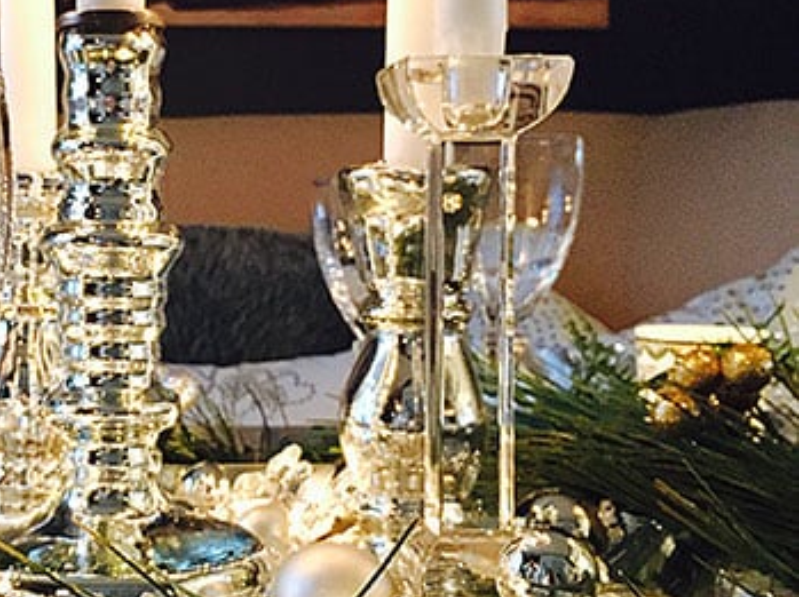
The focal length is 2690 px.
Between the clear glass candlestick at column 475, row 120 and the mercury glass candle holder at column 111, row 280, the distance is 5.1 inches.
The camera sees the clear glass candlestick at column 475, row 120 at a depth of 31.9 inches.
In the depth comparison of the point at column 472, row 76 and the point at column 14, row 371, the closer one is the point at column 472, row 76.
